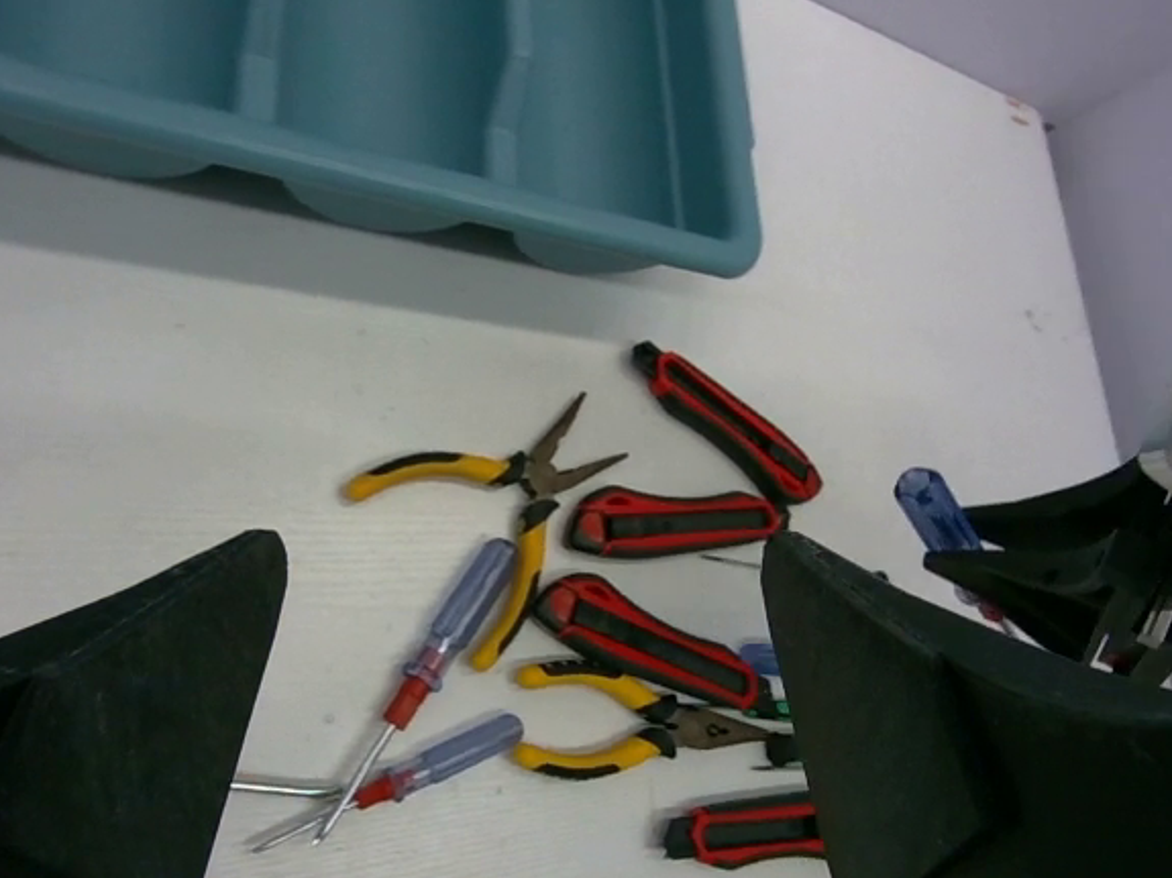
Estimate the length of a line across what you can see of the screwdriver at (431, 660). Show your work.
Real size ~ 15.6 cm
Endpoints: (313, 843), (508, 542)
Apparent size = sqrt((508 - 313)**2 + (843 - 542)**2) = 359 px
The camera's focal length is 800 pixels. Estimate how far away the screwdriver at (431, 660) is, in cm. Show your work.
Depth = focal length * real size / apparent size = 800 * 15.6 / 359 = 34.8 cm
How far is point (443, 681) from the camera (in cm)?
37.7
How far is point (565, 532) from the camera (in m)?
0.427
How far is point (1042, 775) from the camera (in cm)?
6.5
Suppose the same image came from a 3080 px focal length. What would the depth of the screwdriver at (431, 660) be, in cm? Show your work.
Depth = focal length * real size / apparent size = 3080 * 15.6 / 359 = 133.8 cm
